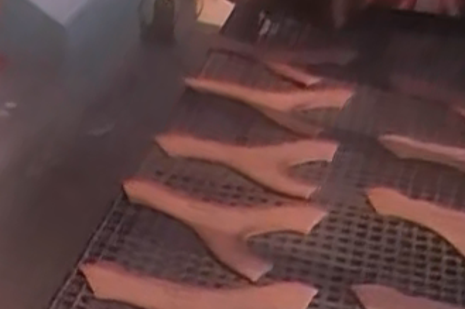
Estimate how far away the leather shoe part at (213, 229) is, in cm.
100.9
